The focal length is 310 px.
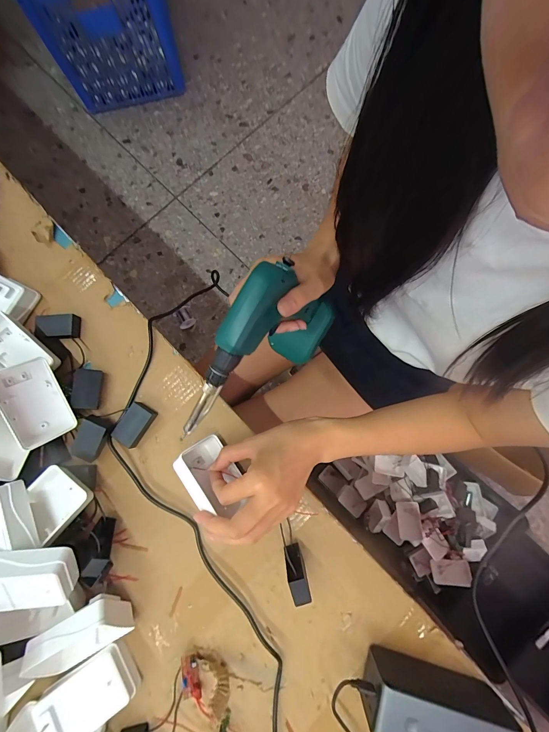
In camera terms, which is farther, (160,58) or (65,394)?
(160,58)

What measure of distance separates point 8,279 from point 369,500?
929mm

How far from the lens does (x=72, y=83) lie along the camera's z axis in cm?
110.9

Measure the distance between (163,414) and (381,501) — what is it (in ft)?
2.360

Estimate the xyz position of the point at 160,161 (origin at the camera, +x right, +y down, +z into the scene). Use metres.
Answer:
(-0.450, -0.802, 1.182)

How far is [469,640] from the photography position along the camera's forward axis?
74.5cm

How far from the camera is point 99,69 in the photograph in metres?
1.016

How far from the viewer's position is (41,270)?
0.413m

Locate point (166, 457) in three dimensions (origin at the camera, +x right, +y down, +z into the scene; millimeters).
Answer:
(-131, 111, 375)

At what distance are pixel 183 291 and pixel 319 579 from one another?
1.049 metres

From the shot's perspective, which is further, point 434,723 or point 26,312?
point 26,312

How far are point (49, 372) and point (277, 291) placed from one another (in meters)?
0.280

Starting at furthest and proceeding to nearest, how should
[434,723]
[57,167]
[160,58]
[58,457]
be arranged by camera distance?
[57,167] > [160,58] > [58,457] > [434,723]

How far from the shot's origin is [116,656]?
12.90 inches

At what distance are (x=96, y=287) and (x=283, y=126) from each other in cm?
120.5

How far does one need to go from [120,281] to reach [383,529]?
122.0 centimetres

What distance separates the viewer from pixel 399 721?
0.282 m

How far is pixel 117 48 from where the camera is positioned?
3.203 ft

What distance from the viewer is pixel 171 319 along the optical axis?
1.129 m

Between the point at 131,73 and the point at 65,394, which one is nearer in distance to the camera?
the point at 65,394

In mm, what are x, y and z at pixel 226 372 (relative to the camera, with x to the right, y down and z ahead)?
(-44, 5, 278)

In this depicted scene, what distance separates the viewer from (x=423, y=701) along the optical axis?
0.943 ft

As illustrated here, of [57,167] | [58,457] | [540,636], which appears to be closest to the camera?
[58,457]
